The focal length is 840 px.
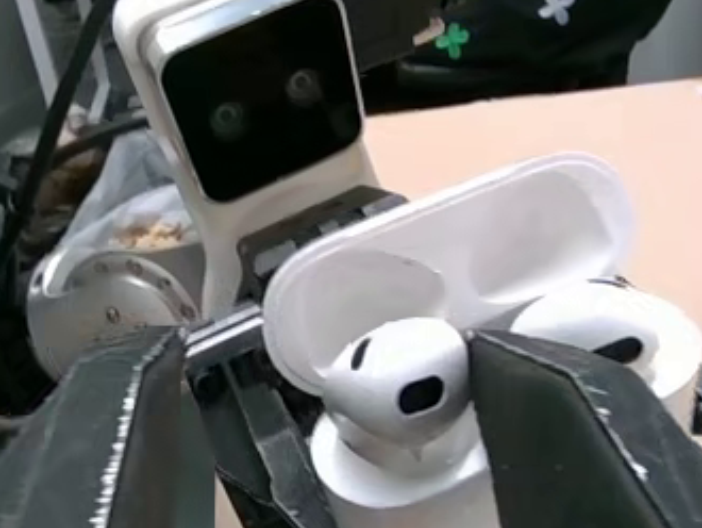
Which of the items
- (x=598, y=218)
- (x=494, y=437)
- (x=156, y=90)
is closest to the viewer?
(x=494, y=437)

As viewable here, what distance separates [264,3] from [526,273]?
0.079m

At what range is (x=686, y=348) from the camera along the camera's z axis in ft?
0.376

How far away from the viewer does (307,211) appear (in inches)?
7.72

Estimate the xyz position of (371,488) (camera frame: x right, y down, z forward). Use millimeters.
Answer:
(3, 30, 112)

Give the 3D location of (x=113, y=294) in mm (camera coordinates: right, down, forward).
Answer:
(-80, 10, 277)

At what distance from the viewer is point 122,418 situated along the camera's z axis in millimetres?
67

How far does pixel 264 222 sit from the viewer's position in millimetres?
193

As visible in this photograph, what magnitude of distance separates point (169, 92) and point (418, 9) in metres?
0.064

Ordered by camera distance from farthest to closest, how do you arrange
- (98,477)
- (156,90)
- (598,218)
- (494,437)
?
1. (156,90)
2. (598,218)
3. (494,437)
4. (98,477)

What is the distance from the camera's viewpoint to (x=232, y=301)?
0.643 feet

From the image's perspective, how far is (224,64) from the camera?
0.169 metres

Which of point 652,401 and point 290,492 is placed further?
point 290,492

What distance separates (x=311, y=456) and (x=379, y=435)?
2.7 cm

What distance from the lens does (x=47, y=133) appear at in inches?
9.49

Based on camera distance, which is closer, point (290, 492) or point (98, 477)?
point (98, 477)

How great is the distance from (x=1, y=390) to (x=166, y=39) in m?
0.210

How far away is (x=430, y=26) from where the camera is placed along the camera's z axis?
202 millimetres

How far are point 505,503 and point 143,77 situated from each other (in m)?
0.120

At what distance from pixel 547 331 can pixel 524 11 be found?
0.960m

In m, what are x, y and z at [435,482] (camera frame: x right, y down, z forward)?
(0.011, 0.029, 0.110)

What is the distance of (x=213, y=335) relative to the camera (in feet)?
0.544
